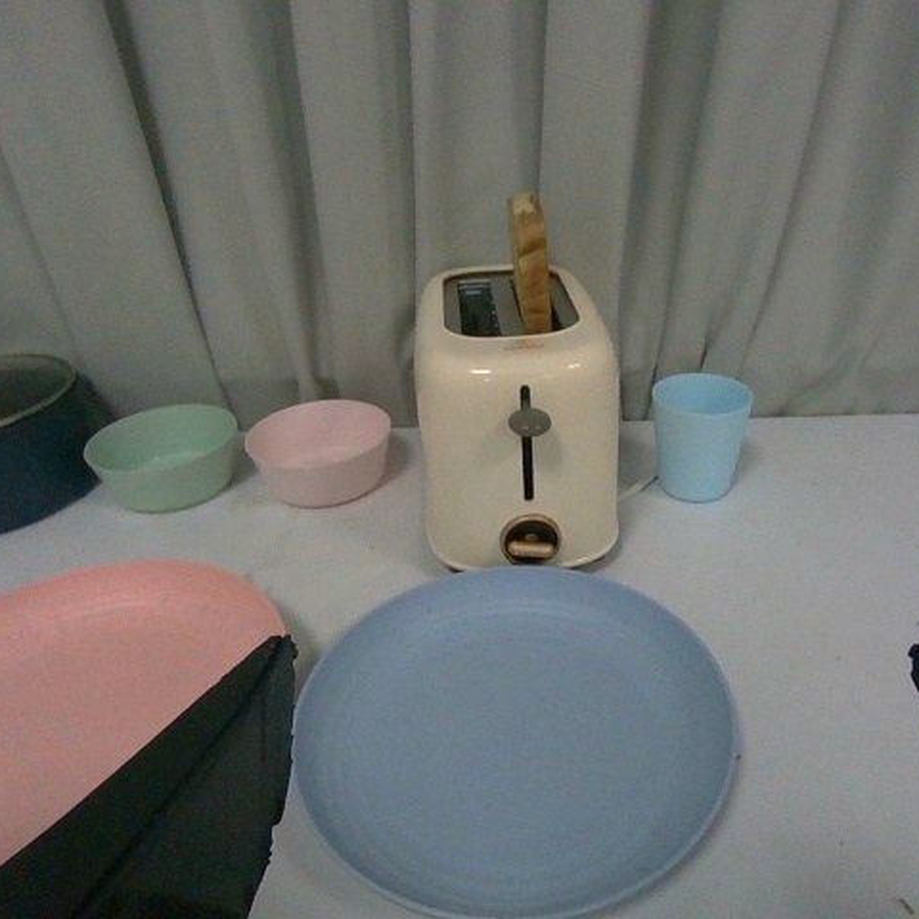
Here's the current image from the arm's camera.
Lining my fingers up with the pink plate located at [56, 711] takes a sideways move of 26.8 centimeters to the left.
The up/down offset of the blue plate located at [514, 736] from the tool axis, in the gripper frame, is 25.7 centimeters down.
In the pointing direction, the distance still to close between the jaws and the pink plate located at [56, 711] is 22.5 centimeters.
